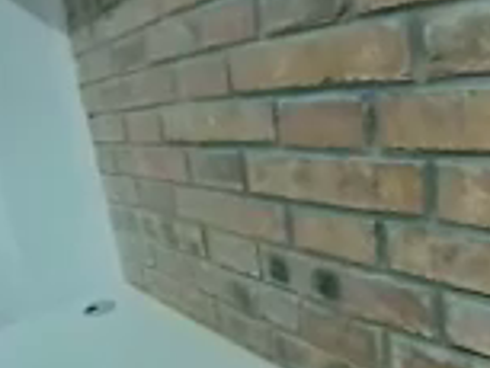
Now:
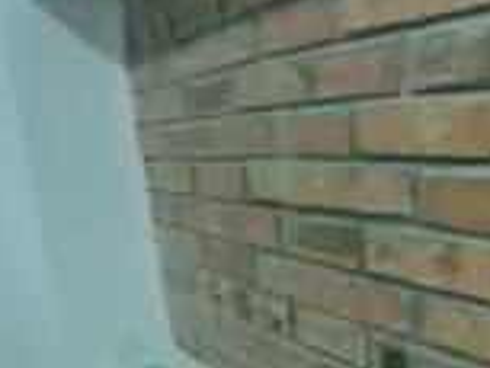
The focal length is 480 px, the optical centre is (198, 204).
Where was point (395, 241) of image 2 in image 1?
[266, 163]
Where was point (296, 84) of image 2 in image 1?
[187, 38]
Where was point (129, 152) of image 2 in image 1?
[74, 109]
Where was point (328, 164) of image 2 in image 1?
[215, 104]
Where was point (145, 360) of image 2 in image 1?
[95, 295]
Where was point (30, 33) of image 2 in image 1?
out of view
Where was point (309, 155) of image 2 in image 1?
[201, 97]
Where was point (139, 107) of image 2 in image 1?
[79, 69]
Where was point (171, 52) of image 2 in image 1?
[99, 18]
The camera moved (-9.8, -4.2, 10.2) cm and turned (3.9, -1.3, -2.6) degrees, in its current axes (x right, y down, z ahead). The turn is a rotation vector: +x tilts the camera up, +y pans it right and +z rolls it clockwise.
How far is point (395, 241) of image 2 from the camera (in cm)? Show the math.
Same point in image 1: (266, 163)
Lens distortion: too large to triangulate
Depth by eye: about 44.3 cm
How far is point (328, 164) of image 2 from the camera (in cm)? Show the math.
Same point in image 1: (215, 104)
Lens distortion: small
Corrected for the turn = (215, 104) rotated by (-3.9, 1.3, 2.6) degrees = (229, 139)
Disparity in x = 229 - 328 = -99 px
Pixels from centre = 229 - 198 = 31 px
Depth = (focal length * move right - pixels from centre * move ahead) / disparity = (480 * (-9.8) - 31 * 10.2) / (-99) = (-4704 - 316.2) / (-99) = -5020.2 / (-99) = 50.7 cm
